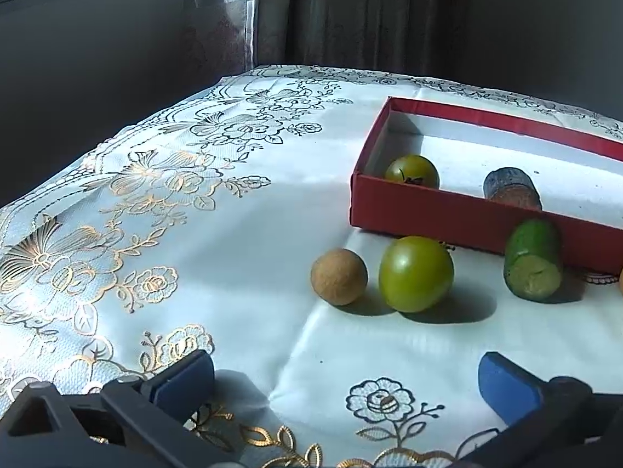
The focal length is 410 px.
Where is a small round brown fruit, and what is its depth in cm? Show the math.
Position in the image: (337, 277)
Endpoints: (323, 254), (355, 300)
Apparent size = sqrt((355 - 323)^2 + (300 - 254)^2) = 56 px
Real size: about 2.5 cm
Depth = focal length * real size / apparent size = 410 * 2.5 / 56 = 18.3 cm
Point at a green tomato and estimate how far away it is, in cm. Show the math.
Position in the image: (417, 272)
Endpoints: (378, 274), (453, 274)
Apparent size = 453 - 378 = 75 px
Real size: about 3.3 cm
Depth = focal length * real size / apparent size = 410 * 3.3 / 75 = 18.0 cm
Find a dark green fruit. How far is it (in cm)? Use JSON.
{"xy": [532, 262], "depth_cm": 18.6}
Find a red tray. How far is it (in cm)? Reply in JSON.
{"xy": [386, 207], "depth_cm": 22.3}
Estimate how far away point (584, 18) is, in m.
0.908
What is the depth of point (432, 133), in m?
0.364
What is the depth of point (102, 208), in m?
0.246
